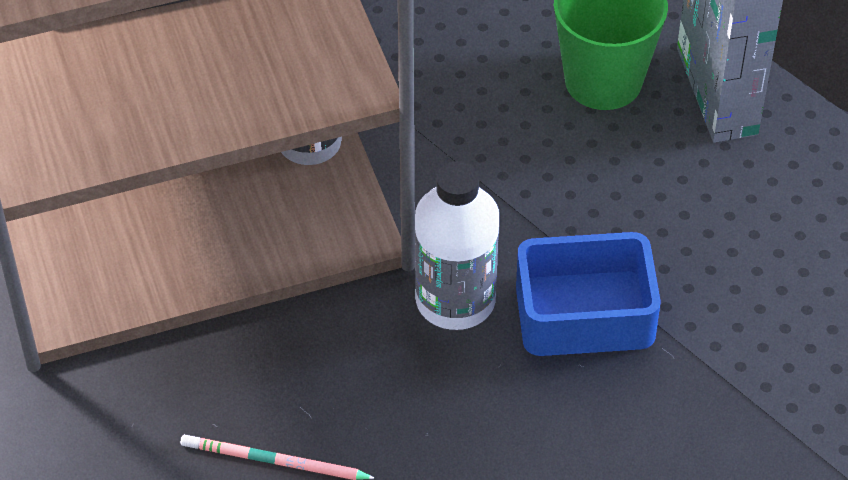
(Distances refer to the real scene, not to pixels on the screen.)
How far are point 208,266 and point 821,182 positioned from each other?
48.2 centimetres

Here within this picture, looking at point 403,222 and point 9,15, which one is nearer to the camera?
point 9,15

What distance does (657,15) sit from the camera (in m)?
1.76

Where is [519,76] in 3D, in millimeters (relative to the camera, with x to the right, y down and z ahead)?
(78, -133, 1814)

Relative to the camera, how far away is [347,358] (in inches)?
64.82

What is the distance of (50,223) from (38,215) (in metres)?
0.01

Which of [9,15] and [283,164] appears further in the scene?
[283,164]

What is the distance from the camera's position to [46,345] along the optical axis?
5.369 ft

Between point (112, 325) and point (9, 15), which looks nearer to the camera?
point (9, 15)

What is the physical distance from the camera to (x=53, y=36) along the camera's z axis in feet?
5.22

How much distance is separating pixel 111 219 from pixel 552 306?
34.4cm

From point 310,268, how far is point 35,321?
208 millimetres

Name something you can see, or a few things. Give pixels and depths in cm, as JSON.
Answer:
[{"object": "pen", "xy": [273, 458], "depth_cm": 158.5}, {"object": "tray", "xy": [587, 293], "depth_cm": 167.7}]

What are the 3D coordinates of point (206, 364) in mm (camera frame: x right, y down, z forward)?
(-160, 92, 1643)

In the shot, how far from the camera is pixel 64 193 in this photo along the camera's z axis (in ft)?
4.94

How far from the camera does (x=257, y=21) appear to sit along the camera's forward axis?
5.253ft

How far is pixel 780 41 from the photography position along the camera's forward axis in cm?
216.6

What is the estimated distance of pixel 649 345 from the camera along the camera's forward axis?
1.65m
